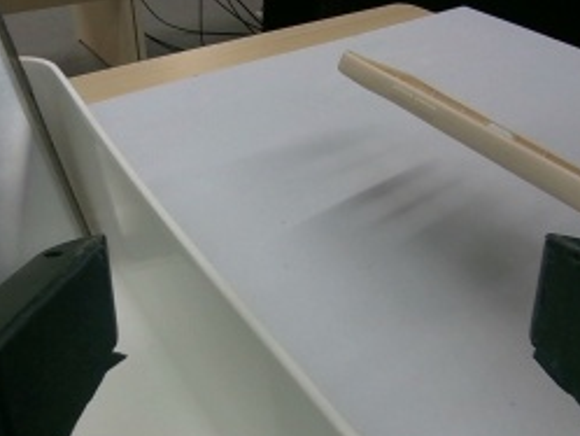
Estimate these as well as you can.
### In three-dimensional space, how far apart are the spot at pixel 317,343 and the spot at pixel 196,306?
~9.4 centimeters

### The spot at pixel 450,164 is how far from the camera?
~37.3 centimeters

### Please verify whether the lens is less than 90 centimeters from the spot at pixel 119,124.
yep

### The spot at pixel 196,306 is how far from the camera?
~16.7 centimeters

